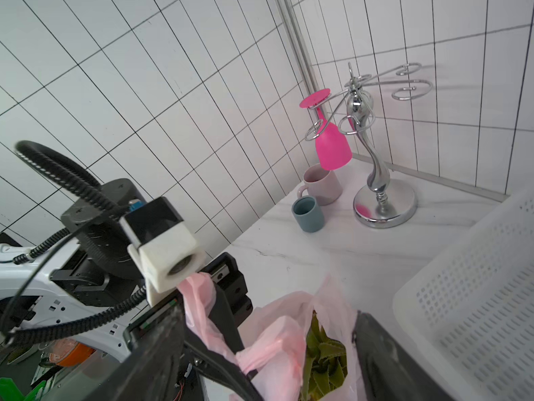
**Question:** Width of the grey-blue cup at pixel (306, 210) greater than 200 millimetres? Yes or no?
**Answer:** no

**Question:** What distance separates the pale pink mug at pixel (322, 186) from the white perforated basket at pixel (497, 311)? (in millimeters) Just the number.
**Answer:** 414

**Question:** Estimate the distance that separates the grey-blue cup at pixel (306, 210) and the chrome stand at pixel (385, 203). (in millimeters) Just the number.
**Answer:** 204

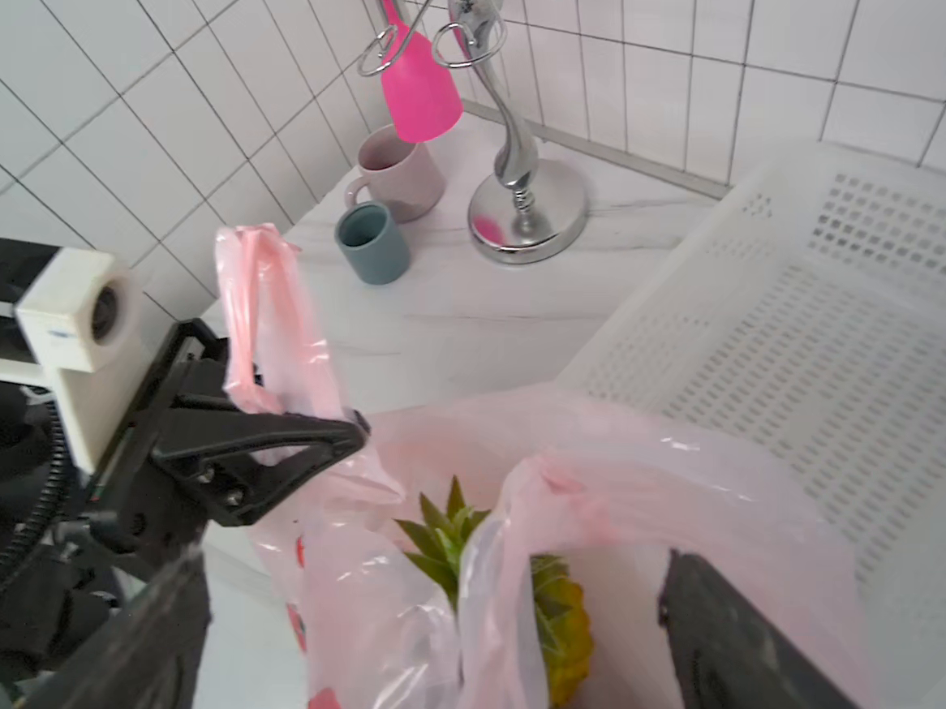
**Question:** What distance separates the grey-blue cup at pixel (368, 236) from the pale pink mug at pixel (406, 182)? (in millimeters) Just the number.
**Answer:** 82

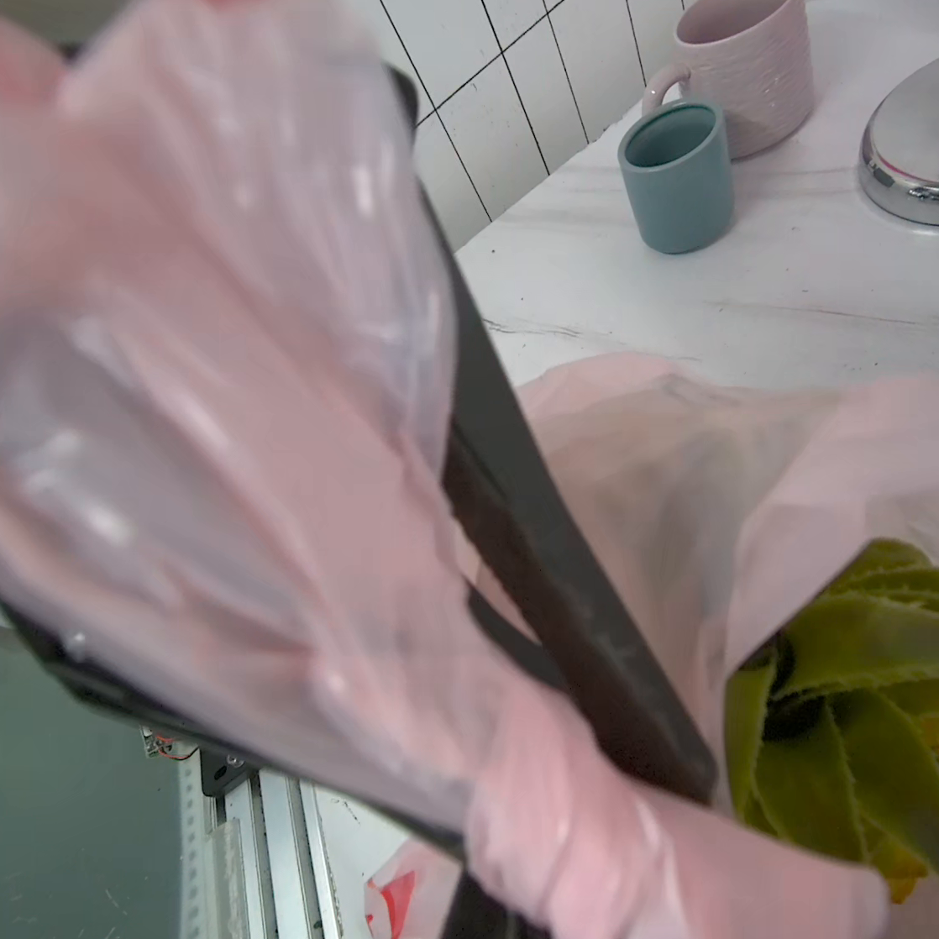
**Question:** What distance separates the pale pink mug at pixel (740, 62) from the grey-blue cup at pixel (695, 220)? (in millimeters) Just the number.
**Answer:** 109

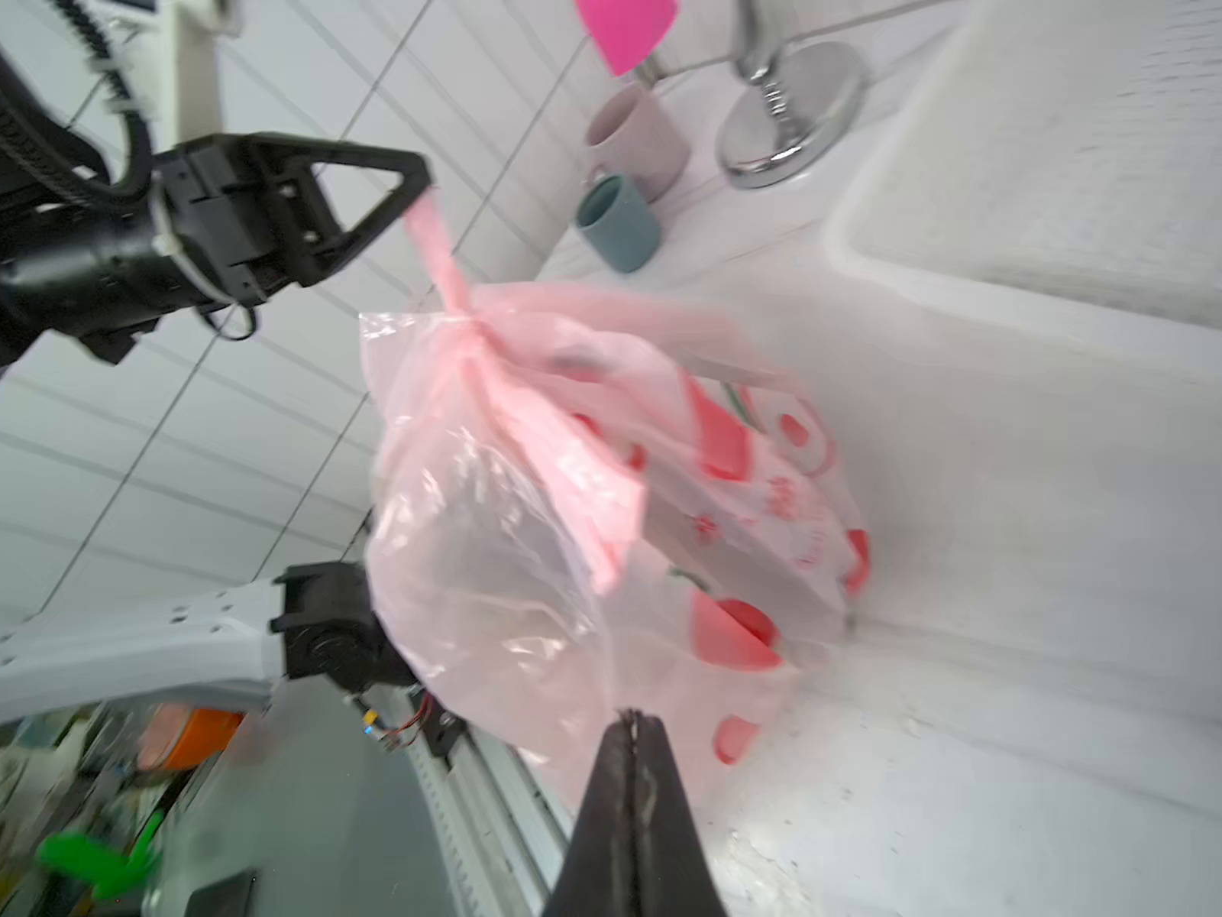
**Question:** What distance separates the grey-blue cup at pixel (619, 227) from the pale pink mug at pixel (634, 141)? (in millimeters) Just the number.
**Answer:** 106

